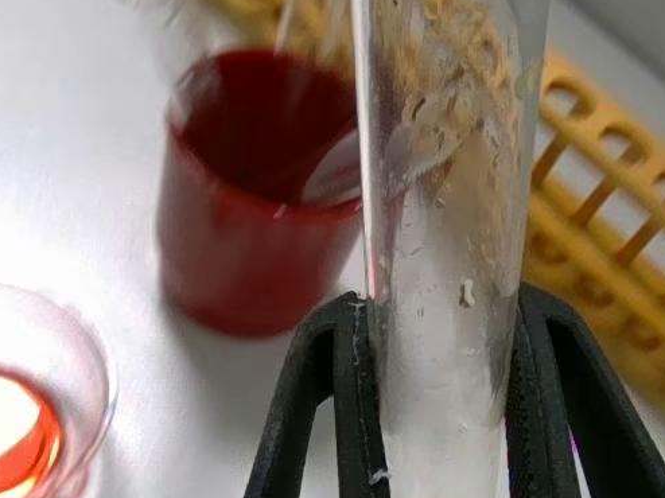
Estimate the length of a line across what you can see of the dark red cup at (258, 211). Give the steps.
True size ≈ 10.8 cm
Edges: (258, 50), (258, 335)
Size in pixels = 335 - 50 = 285 px
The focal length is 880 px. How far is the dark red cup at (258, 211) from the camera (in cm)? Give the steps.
Distance = focal length * true size / size in pixels = 880 * 10.8 / 285 = 33.3 cm
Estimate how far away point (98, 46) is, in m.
0.424
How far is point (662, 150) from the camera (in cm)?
36.3
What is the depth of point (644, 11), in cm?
54.2
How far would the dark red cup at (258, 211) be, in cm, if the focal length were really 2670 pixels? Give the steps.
Distance = focal length * true size / size in pixels = 2670 * 10.8 / 285 = 101.2 cm
